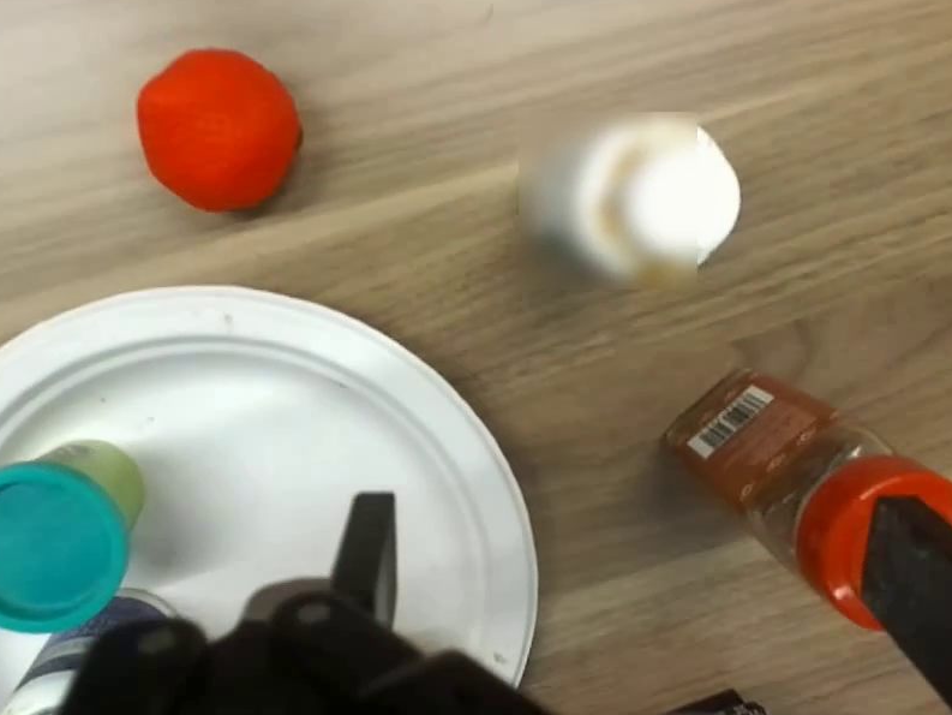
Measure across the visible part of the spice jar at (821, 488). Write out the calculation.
Real span: about 4.3 cm
Opposite edges: (769, 551), (870, 431)
Span in the image = sqrt((870 - 769)^2 + (551 - 431)^2) = 157 px
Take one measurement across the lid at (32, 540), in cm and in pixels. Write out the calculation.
Real span: about 5.1 cm
Opposite edges: (32, 463), (32, 631)
Span in the image = 631 - 463 = 168 px
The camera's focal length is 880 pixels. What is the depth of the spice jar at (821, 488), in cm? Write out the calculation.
Depth = focal length * real span / span in the image = 880 * 4.3 / 157 = 24.1 cm
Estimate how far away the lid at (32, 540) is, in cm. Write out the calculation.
Depth = focal length * real span / span in the image = 880 * 5.1 / 168 = 26.7 cm
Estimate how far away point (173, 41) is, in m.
0.27
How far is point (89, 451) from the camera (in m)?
0.29
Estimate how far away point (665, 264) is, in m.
0.22
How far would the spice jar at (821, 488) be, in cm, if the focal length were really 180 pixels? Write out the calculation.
Depth = focal length * real span / span in the image = 180 * 4.3 / 157 = 4.9 cm
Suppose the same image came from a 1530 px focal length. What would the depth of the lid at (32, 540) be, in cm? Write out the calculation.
Depth = focal length * real span / span in the image = 1530 * 5.1 / 168 = 46.4 cm
